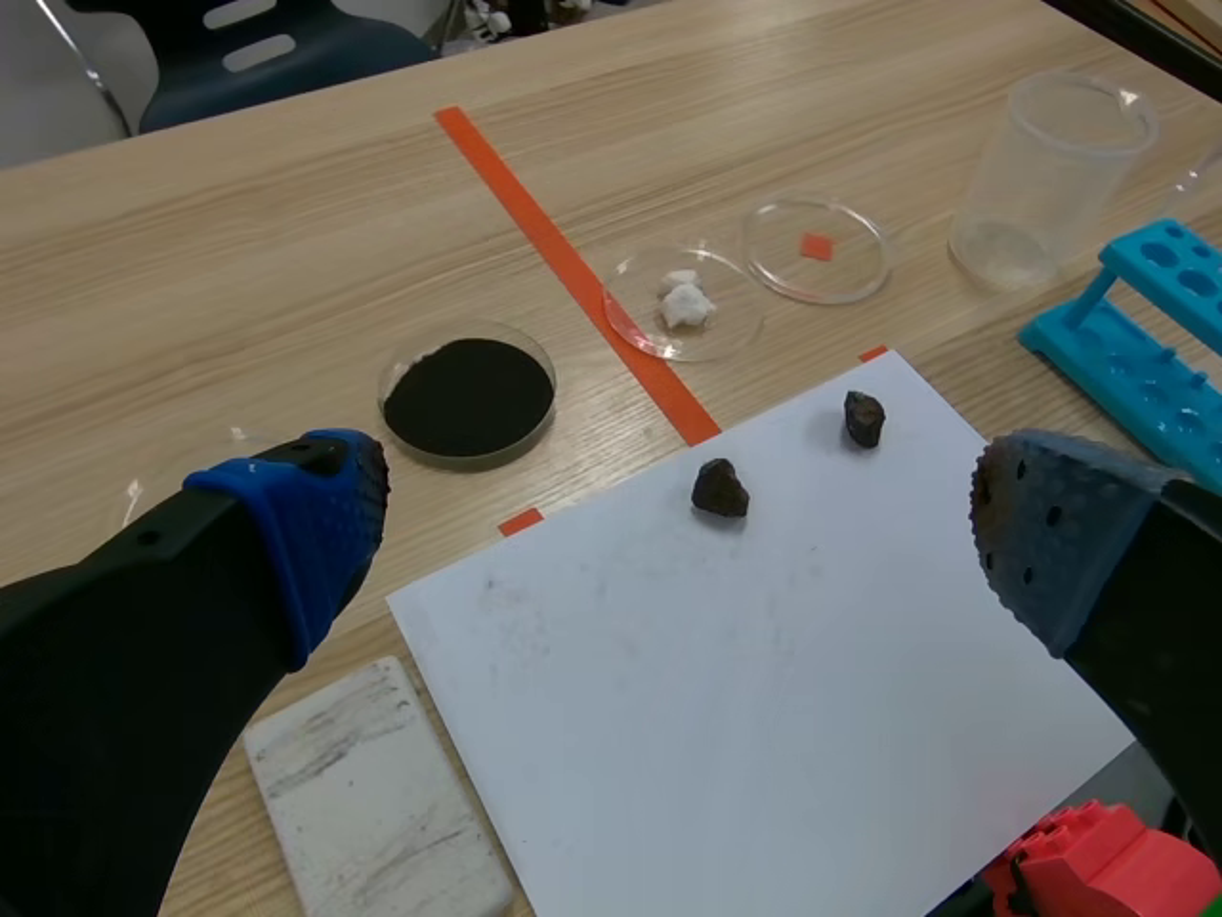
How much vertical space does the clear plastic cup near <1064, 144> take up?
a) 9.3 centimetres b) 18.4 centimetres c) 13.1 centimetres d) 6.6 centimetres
a)
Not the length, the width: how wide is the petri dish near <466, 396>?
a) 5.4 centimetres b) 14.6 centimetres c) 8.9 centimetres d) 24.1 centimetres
c)
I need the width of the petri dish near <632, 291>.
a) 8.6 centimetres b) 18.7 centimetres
a)
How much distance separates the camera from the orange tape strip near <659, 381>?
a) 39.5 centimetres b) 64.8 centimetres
a)
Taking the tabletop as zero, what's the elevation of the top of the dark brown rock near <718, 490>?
1.9 centimetres
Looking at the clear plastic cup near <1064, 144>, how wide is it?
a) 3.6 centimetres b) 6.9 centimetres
b)
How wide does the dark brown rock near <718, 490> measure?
2.5 centimetres
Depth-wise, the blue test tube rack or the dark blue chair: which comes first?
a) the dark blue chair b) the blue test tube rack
b)
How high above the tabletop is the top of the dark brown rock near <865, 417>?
1.9 centimetres
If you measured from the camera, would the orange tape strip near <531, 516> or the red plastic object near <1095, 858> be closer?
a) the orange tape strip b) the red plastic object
b)
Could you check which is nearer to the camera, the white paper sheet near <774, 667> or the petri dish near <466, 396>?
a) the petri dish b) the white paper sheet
b)
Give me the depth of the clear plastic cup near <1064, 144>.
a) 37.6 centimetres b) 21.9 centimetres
a)
